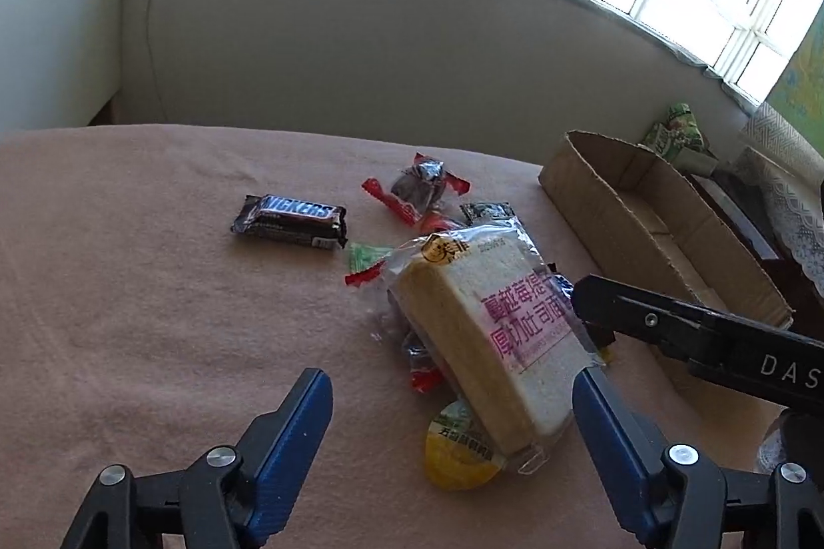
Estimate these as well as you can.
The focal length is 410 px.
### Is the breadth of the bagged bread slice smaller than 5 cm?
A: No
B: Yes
A

